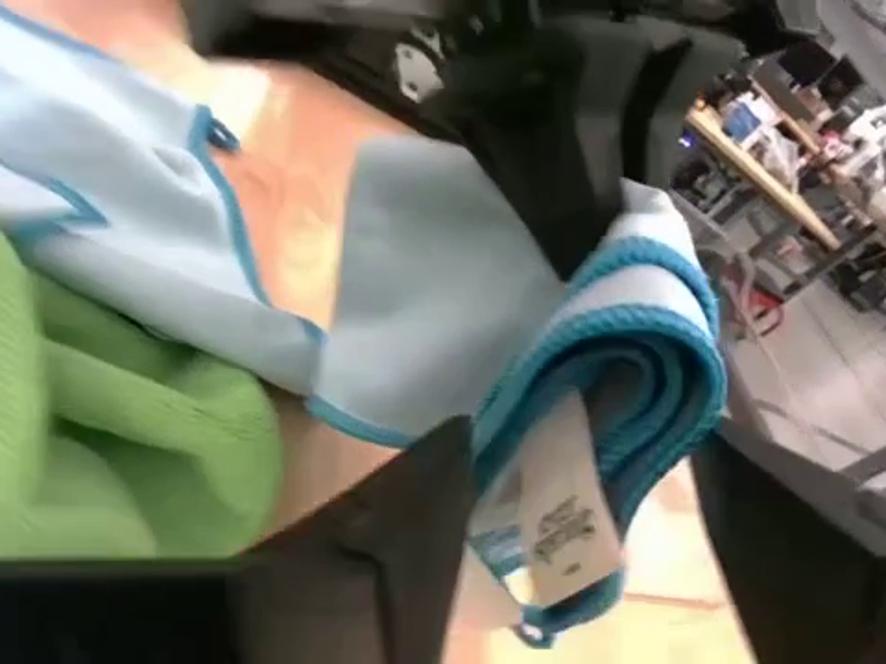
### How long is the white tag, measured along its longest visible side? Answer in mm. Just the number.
31

